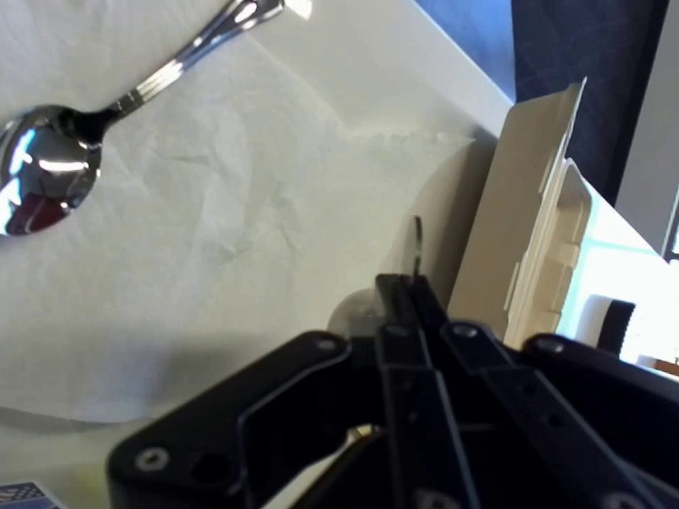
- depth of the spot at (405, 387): 0.099 m
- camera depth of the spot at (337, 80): 0.287 m
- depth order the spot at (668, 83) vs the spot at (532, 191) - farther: the spot at (668, 83)
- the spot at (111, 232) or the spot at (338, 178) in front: the spot at (111, 232)
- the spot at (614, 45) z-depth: 3.669 m
